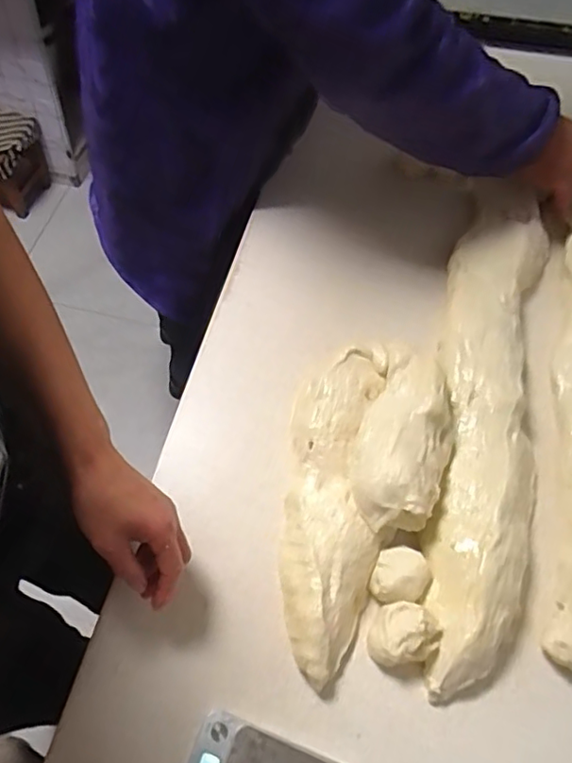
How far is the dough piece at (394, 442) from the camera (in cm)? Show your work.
Endpoints: (429, 354), (379, 531)
Actual span ~ 17.2 cm
Span in the image = sqrt((429 - 379)**2 + (531 - 354)**2) = 184 px
Focal length ~ 590 px
Depth = focal length * actual span / span in the image = 590 * 17.2 / 184 = 55.2 cm
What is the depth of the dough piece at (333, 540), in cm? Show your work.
Endpoints: (349, 348), (320, 693)
Actual span ~ 32.1 cm
Span in the image = sqrt((349 - 320)**2 + (693 - 348)**2) = 346 px
Depth = focal length * actual span / span in the image = 590 * 32.1 / 346 = 54.7 cm
